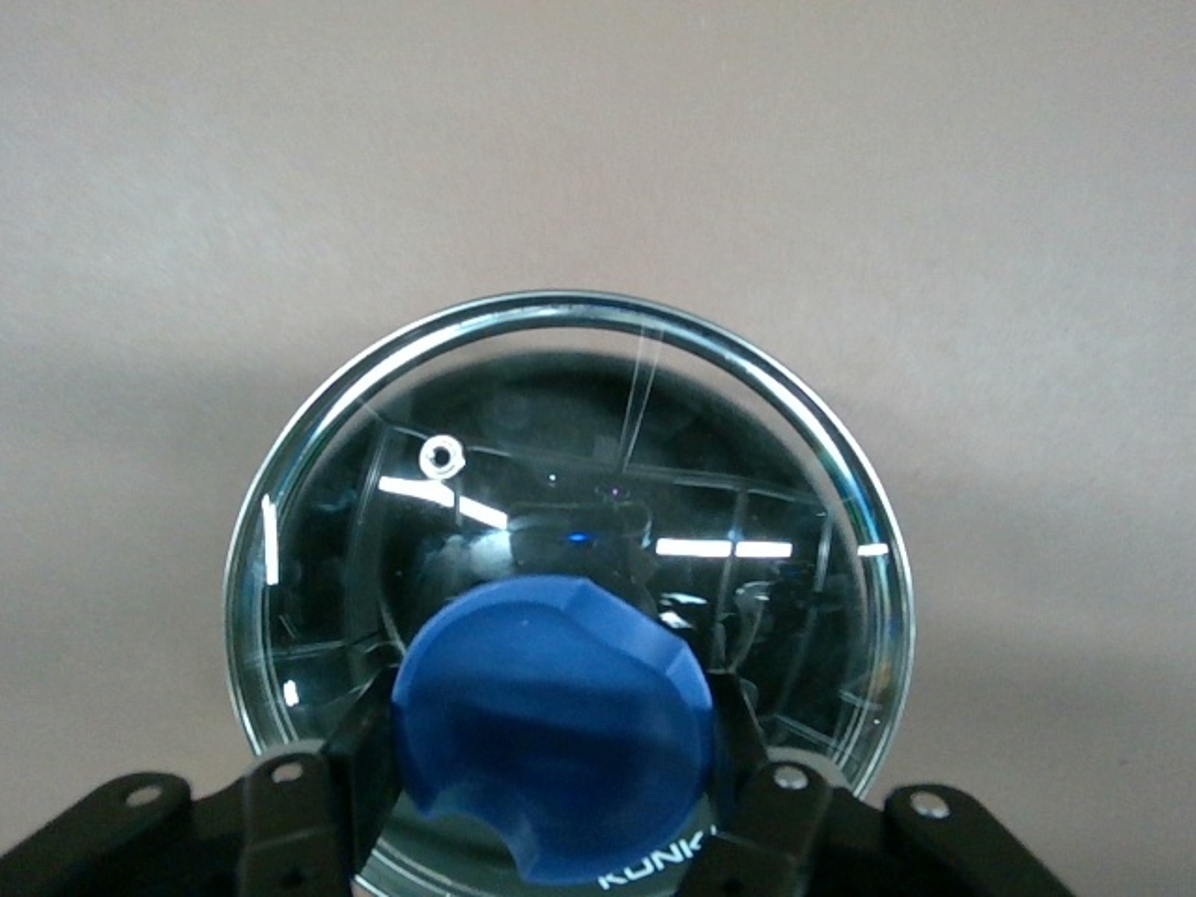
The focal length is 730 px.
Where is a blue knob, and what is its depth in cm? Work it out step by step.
Location: (554, 718)
Endpoints: (418, 638), (688, 815)
Size in the image = √((688 − 418)² + (815 − 638)²) = 323 px
Actual size ≈ 6.0 cm
Depth = focal length × actual size ÷ size in the image = 730 × 6.0 ÷ 323 = 13.6 cm
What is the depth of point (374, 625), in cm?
19.4
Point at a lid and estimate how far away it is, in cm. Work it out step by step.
Location: (608, 440)
Endpoints: (243, 508), (902, 556)
Size in the image = √((902 − 243)² + (556 − 508)²) = 661 px
Actual size ≈ 16.9 cm
Depth = focal length × actual size ÷ size in the image = 730 × 16.9 ÷ 661 = 18.7 cm
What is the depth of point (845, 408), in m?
0.273
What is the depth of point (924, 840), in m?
0.098
